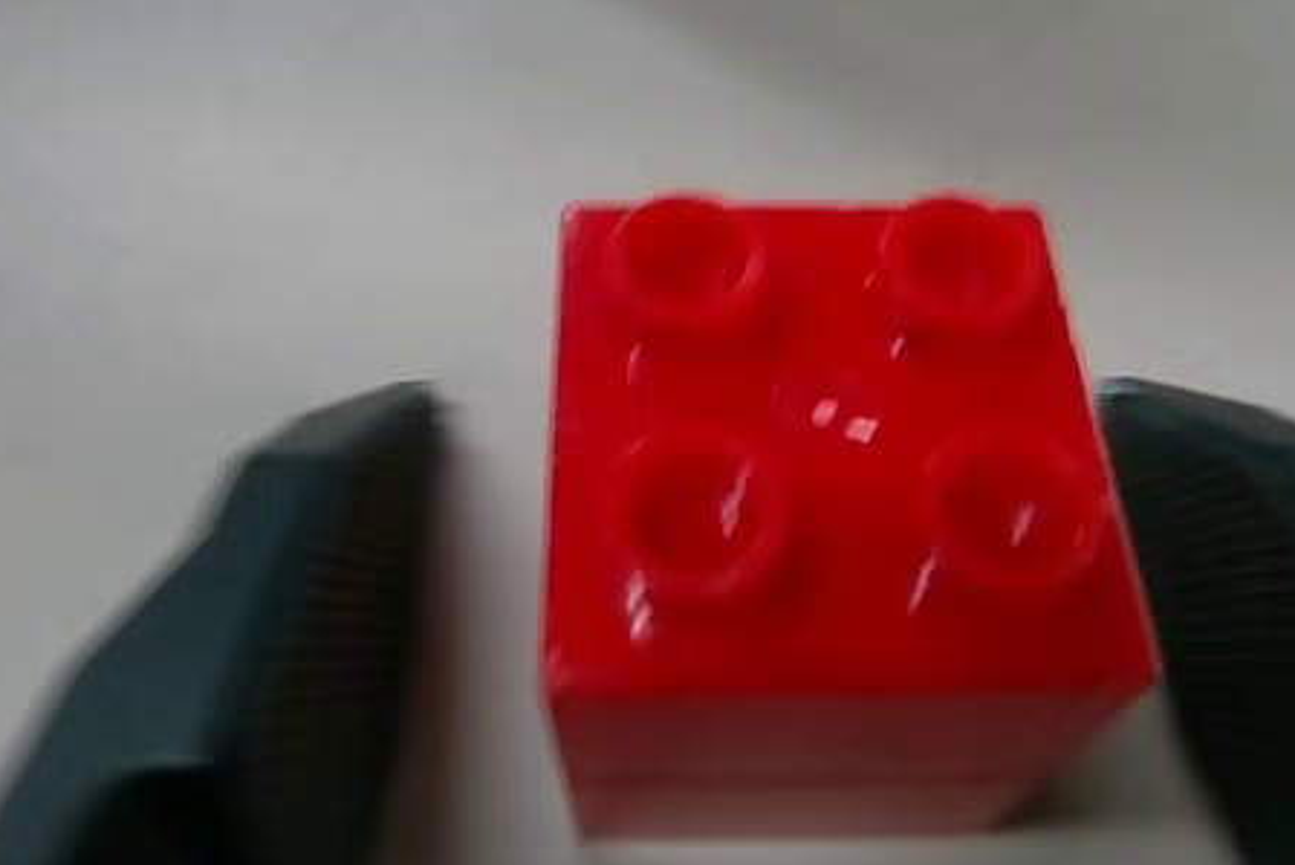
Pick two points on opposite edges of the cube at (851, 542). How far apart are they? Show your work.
Actual size ~ 4.3 cm
Edge pixels: (851, 206), (851, 834)
Size in pixels = 834 - 206 = 628 px
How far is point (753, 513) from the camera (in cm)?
6.3
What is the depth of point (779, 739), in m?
0.067
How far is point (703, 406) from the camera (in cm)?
6.9
